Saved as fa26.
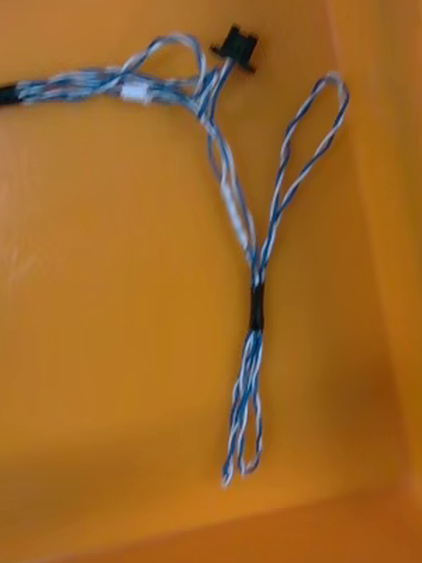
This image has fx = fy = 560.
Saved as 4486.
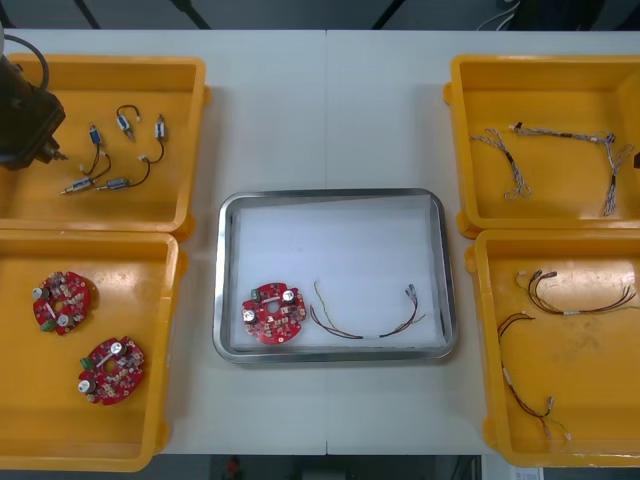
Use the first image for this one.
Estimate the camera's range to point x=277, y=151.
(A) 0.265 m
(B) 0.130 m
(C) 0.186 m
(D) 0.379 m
C
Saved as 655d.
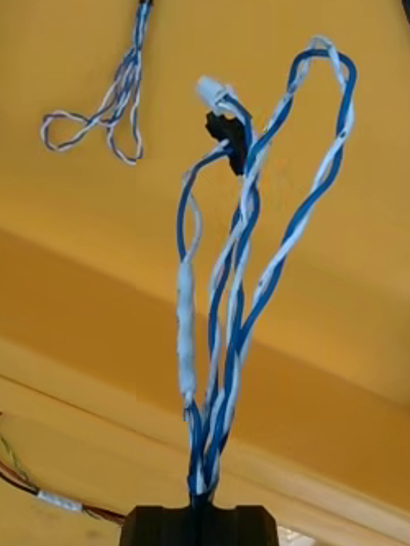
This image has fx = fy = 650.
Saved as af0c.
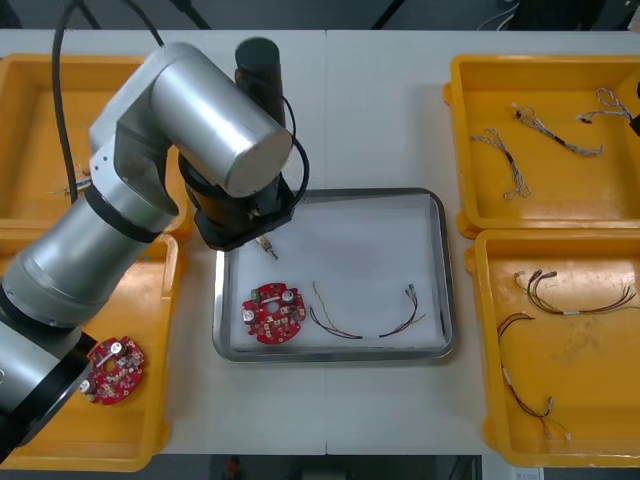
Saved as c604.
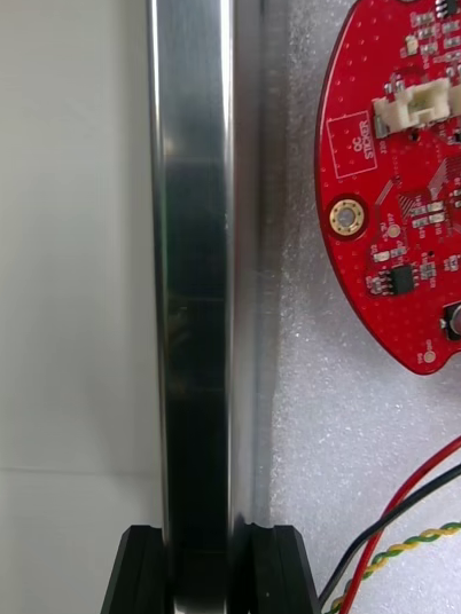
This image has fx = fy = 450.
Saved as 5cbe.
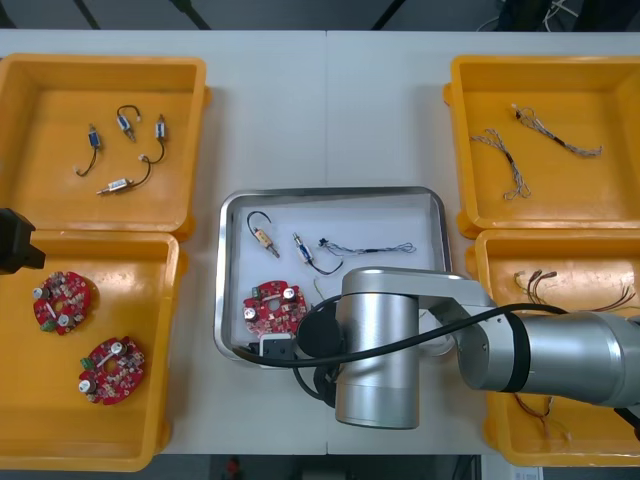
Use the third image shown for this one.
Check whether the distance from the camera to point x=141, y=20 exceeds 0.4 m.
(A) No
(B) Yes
A
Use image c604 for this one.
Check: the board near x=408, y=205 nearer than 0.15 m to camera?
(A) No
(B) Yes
B
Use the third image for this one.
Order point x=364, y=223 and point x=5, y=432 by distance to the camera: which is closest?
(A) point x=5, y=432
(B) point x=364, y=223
B
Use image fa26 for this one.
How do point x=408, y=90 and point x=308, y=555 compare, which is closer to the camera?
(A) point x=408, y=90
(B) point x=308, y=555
A
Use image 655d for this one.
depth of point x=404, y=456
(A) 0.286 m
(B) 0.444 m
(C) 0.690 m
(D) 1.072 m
A
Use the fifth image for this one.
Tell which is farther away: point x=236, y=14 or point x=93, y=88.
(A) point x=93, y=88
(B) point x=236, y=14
A
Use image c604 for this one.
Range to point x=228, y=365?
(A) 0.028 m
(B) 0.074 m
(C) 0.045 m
B
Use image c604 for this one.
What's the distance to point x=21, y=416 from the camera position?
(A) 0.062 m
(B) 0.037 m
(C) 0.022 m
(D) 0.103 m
D
